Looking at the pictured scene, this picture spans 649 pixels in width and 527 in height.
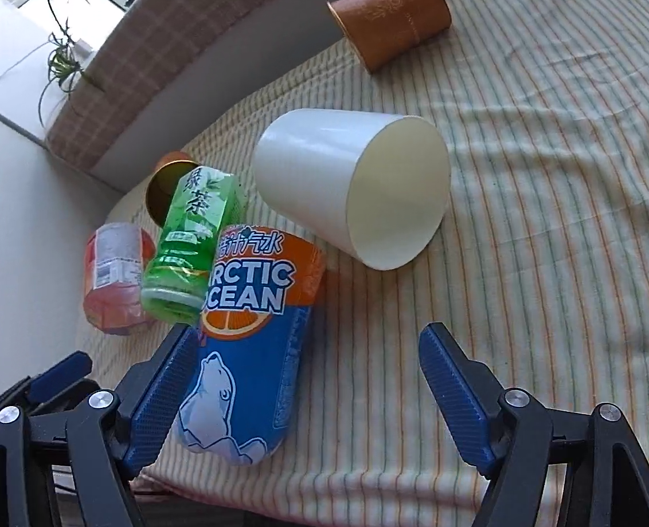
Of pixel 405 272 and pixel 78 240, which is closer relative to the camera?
pixel 405 272

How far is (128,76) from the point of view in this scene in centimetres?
43.4

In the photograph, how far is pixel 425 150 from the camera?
15.6 cm

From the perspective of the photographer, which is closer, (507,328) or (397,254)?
(507,328)

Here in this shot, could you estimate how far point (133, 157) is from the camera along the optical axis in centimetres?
59.3

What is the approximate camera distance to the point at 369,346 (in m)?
0.18

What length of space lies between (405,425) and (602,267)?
117mm

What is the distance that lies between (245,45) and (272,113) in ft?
0.57

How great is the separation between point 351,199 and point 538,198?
0.10m

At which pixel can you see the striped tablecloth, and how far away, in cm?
(574, 197), 13.8 cm

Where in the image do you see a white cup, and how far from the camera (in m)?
(350,190), 0.134 m

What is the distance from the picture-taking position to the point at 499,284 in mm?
153

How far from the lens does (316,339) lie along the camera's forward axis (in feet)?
0.67

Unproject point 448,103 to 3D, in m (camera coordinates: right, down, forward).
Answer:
(0.083, -0.103, 0.206)

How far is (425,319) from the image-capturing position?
170mm

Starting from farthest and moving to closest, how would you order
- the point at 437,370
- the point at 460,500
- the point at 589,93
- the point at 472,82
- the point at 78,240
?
the point at 78,240 > the point at 472,82 > the point at 589,93 > the point at 460,500 > the point at 437,370

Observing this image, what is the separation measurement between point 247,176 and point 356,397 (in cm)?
22.5

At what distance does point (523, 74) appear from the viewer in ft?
0.57

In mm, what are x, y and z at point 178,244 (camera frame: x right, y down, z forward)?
(-102, -12, 233)
